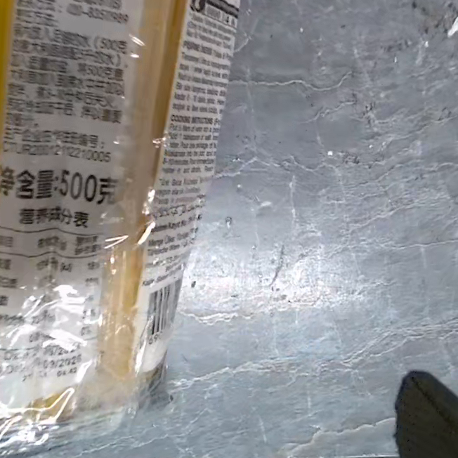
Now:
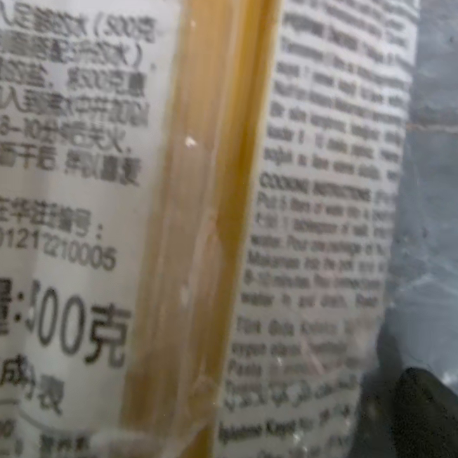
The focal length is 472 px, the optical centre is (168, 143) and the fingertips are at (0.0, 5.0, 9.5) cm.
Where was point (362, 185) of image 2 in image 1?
[209, 116]
